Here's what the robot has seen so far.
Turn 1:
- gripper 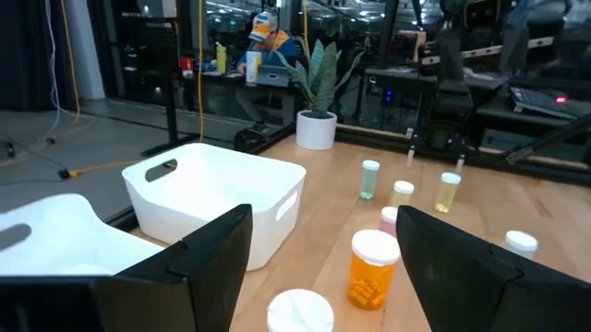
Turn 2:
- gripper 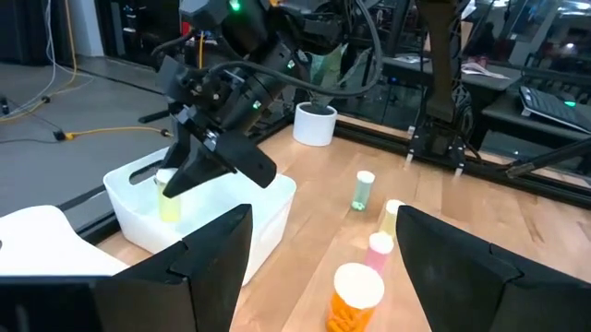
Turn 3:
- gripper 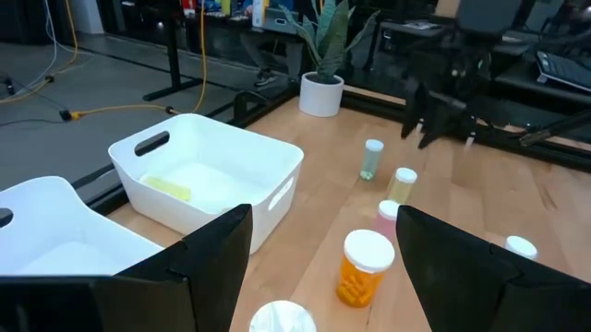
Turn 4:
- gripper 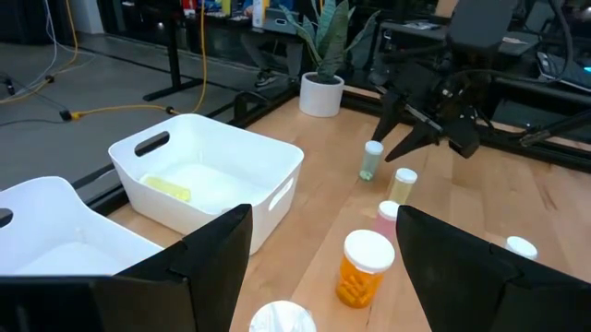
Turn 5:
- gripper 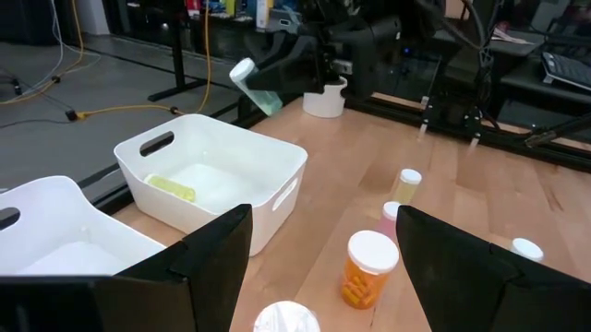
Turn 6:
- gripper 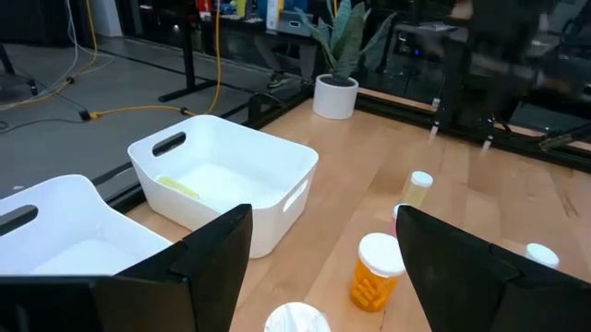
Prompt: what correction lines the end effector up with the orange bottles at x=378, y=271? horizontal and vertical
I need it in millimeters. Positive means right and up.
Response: 56, -110

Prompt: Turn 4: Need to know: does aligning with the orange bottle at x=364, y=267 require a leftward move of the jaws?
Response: No

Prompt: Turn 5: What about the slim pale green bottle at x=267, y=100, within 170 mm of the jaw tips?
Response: No

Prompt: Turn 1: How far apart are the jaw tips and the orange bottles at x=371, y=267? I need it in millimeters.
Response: 176

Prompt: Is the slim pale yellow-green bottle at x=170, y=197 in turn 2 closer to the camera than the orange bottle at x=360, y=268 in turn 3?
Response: No

